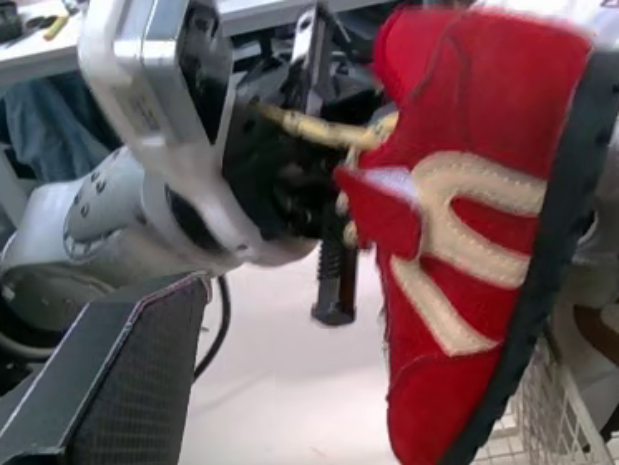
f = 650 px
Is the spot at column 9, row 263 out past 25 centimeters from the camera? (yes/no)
yes
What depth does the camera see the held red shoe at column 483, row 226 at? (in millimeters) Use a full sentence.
In this image, the depth of the held red shoe at column 483, row 226 is roughly 163 millimeters.
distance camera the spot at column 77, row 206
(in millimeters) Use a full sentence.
In this image, the depth of the spot at column 77, row 206 is roughly 297 millimeters.
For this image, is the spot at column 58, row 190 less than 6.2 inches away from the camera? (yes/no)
no
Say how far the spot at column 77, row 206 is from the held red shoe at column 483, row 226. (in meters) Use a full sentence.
Taking depth into account, the spot at column 77, row 206 and the held red shoe at column 483, row 226 are 0.20 meters apart.
